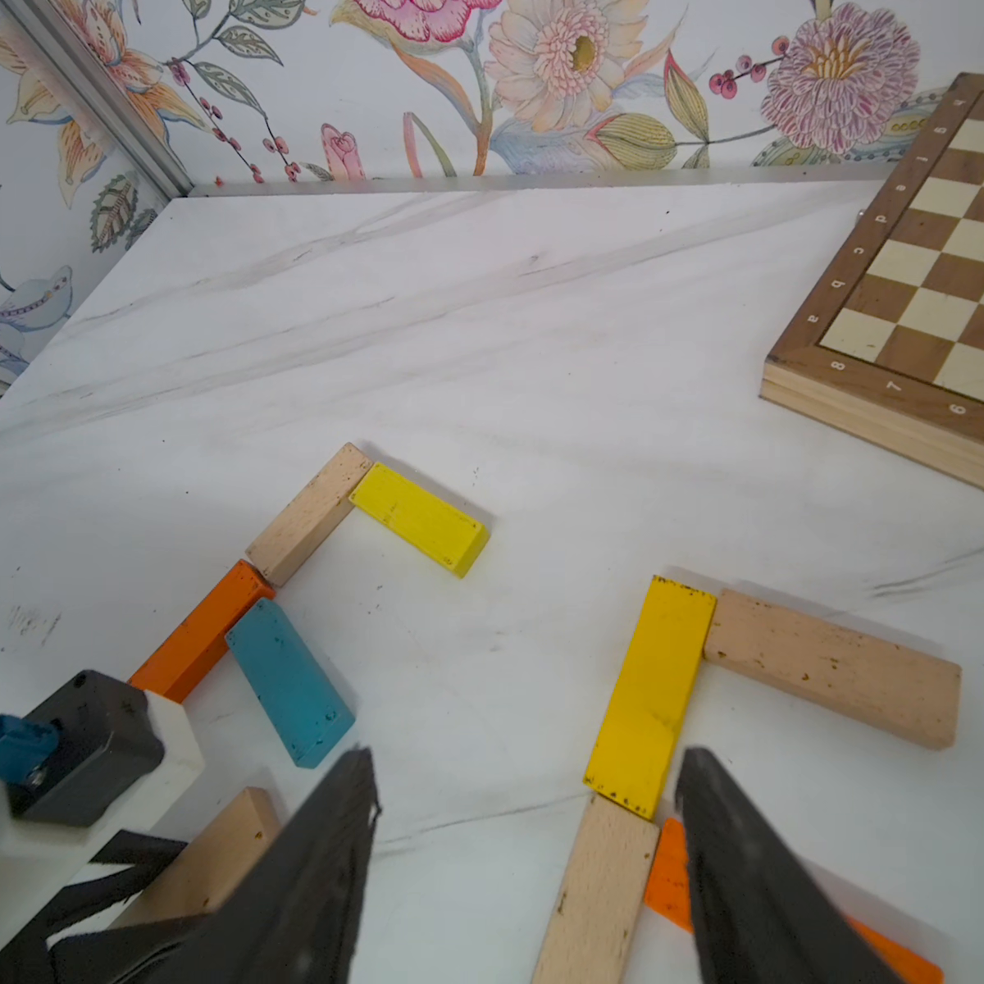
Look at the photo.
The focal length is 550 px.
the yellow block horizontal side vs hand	Right
